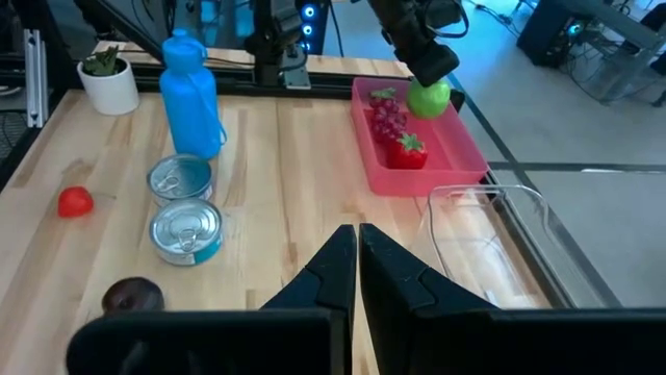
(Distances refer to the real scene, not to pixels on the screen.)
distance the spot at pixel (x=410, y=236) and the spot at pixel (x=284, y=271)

192 mm.

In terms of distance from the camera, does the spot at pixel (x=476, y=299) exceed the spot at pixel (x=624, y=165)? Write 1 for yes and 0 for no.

0

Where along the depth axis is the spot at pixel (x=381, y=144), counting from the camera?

623 mm.

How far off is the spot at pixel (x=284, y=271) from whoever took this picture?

433 mm.

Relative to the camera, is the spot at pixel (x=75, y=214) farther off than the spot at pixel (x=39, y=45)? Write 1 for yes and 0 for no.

0

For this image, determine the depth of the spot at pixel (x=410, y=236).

500 mm.

